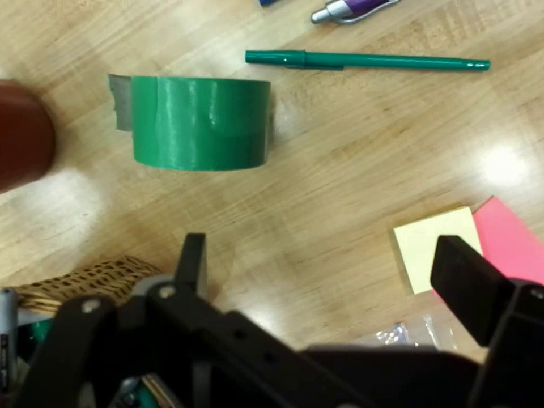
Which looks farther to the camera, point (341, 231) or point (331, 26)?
point (341, 231)

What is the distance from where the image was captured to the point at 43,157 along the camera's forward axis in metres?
0.288

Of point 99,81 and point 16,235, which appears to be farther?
point 16,235

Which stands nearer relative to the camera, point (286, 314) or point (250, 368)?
point (250, 368)

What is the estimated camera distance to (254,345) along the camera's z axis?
0.282 ft

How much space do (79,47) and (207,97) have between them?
0.466 ft

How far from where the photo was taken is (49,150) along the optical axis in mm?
294

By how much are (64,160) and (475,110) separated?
0.295 meters

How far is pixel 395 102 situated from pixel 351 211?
81 millimetres

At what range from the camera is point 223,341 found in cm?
8.6

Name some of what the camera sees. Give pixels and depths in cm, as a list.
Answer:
- green pen (368, 59): 27.0 cm
- wicker basket (92, 280): 26.0 cm
- light wood table (324, 199): 30.6 cm
- green tape roll (201, 123): 21.1 cm

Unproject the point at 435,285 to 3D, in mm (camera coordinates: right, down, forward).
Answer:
(62, 31, 163)

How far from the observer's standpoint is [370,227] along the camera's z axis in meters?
0.310

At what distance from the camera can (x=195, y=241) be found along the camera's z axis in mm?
144

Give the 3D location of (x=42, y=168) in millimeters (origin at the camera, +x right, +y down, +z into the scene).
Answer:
(-168, -26, 294)

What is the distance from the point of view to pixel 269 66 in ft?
0.927

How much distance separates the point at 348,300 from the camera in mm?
328

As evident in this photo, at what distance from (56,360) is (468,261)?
0.406 ft
